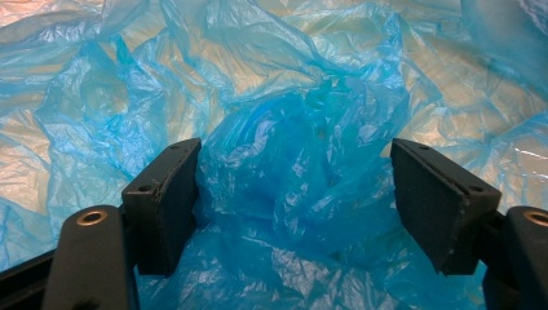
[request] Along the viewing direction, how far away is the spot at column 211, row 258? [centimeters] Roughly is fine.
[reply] approximately 9 centimeters
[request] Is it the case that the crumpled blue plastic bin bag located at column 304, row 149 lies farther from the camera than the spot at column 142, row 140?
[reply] no
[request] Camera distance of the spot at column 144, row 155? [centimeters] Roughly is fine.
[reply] approximately 12 centimeters
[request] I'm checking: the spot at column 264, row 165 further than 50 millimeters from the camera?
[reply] yes
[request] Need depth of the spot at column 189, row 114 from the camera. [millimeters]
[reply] approximately 129 millimeters
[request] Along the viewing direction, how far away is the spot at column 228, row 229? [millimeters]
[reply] approximately 96 millimeters
